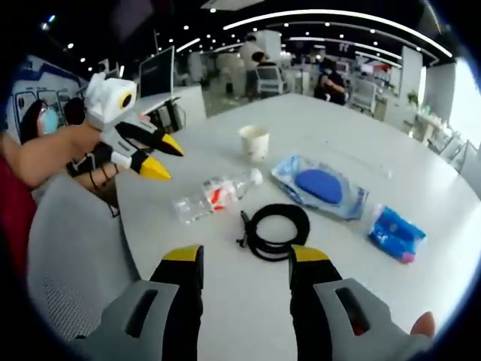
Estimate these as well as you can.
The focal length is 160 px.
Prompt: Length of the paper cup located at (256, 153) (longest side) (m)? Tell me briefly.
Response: About 0.09 m, I think.

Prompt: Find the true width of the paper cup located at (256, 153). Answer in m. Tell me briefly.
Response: Somewhere near 0.06 m.

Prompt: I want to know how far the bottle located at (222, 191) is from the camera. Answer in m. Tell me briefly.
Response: Close to 0.27 m.

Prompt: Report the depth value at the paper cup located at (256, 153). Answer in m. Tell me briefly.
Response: Roughly 0.37 m from the viewpoint.

